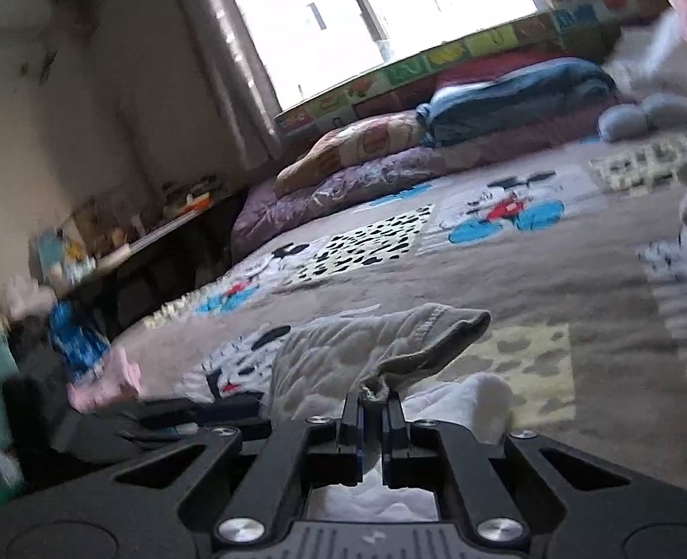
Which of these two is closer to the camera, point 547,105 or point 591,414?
point 591,414

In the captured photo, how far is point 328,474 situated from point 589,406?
22.2cm

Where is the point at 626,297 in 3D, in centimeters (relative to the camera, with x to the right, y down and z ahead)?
(23.4, 1.3, 31.5)

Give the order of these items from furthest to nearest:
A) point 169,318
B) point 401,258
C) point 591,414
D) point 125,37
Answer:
point 125,37
point 169,318
point 401,258
point 591,414

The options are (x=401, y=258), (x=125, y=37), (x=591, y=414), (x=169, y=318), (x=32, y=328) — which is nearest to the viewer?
(x=591, y=414)

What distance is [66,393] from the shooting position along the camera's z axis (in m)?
0.288

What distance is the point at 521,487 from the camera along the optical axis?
71 mm

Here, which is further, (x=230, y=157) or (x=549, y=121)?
(x=230, y=157)

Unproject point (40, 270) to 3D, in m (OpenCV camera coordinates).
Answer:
(-1.279, -0.052, 1.556)

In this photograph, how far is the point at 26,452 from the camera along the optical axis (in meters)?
0.218

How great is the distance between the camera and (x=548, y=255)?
0.447m

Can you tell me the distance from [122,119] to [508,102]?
6.330 ft

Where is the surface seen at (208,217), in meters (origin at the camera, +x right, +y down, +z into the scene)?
(-0.633, -0.294, 2.010)

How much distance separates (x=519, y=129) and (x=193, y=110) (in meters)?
1.446

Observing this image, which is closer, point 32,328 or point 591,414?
point 591,414

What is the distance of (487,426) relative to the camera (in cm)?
22.9

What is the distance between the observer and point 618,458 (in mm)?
191

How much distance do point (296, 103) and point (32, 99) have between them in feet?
4.375

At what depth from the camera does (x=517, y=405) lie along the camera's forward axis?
0.273 m

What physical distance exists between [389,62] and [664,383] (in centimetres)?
155.4

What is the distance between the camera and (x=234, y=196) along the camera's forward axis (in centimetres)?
193.3

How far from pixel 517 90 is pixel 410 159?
0.361 meters

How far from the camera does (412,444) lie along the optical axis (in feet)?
0.295
